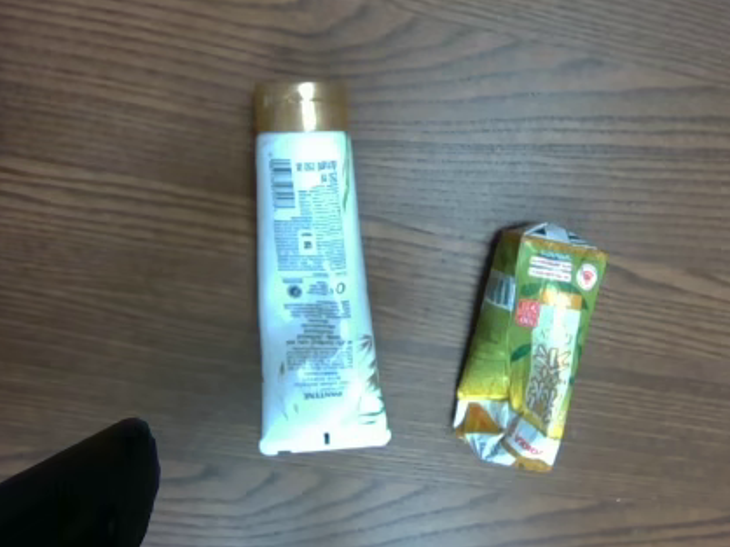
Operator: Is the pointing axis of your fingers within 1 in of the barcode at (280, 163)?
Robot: No.
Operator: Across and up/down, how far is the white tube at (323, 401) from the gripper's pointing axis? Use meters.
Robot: 0.068 m left and 0.147 m down.
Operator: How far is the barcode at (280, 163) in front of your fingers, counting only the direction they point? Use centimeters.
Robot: Approximately 21.0 cm.
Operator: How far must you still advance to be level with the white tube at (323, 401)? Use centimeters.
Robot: Approximately 18.3 cm.
